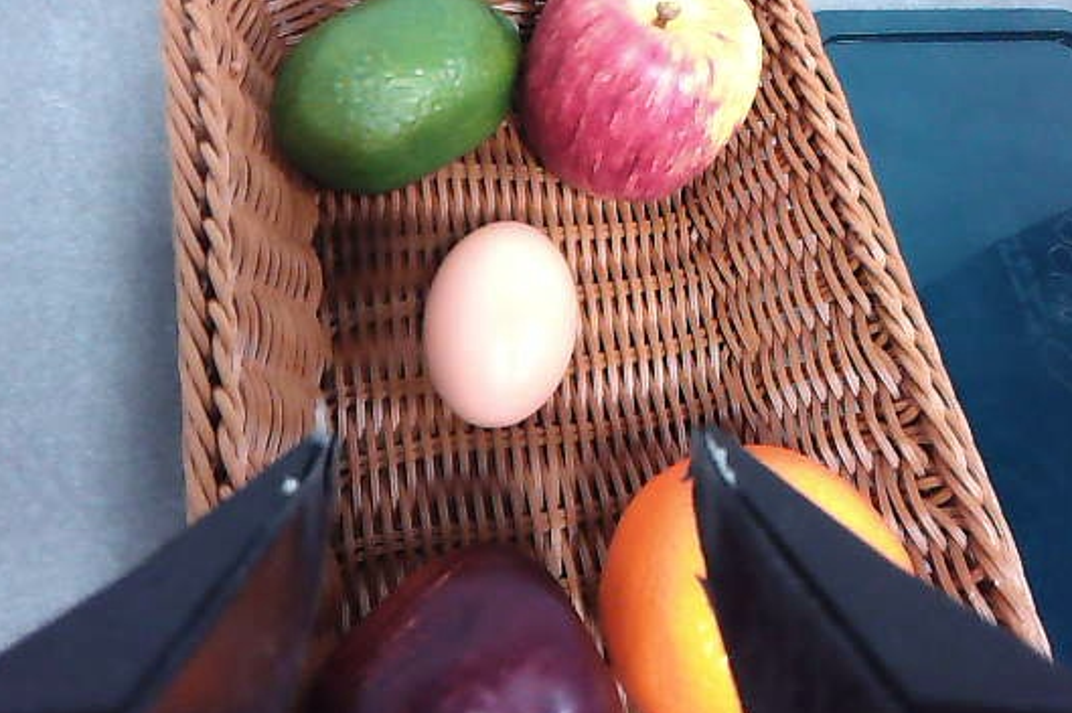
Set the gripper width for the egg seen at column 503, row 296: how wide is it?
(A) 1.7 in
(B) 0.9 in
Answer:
A
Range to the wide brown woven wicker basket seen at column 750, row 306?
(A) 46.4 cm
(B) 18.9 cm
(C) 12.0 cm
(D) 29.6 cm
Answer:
D
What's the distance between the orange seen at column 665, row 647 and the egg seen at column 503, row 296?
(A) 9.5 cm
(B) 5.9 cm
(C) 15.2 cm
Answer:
A
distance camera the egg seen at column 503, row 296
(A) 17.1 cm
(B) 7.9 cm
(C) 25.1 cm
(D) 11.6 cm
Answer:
C
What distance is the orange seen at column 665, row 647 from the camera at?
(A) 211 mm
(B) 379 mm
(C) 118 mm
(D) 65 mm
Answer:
A
